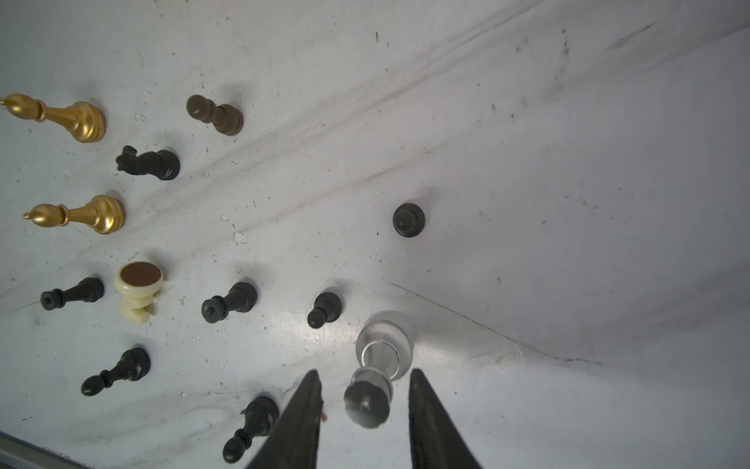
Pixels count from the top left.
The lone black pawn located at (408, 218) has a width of 16 mm.
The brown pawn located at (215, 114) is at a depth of 138 mm.
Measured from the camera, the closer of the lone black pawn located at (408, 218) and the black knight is the lone black pawn.
